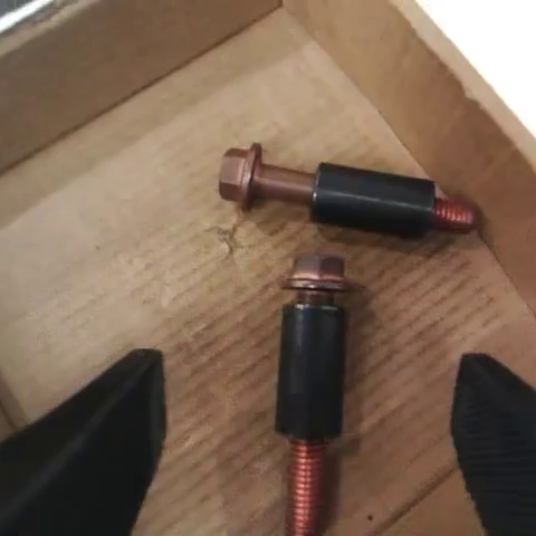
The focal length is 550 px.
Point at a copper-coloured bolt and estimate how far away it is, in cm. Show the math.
Pixel: (344, 195)
Edge pixels: (221, 171), (475, 213)
Apparent span = sqrt((475 - 221)**2 + (213 - 171)**2) = 257 px
Real span ~ 7.2 cm
Distance = focal length * real span / apparent span = 550 * 7.2 / 257 = 15.4 cm
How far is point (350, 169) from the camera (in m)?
0.156
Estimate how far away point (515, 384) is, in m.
0.101
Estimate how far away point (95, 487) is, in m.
0.085
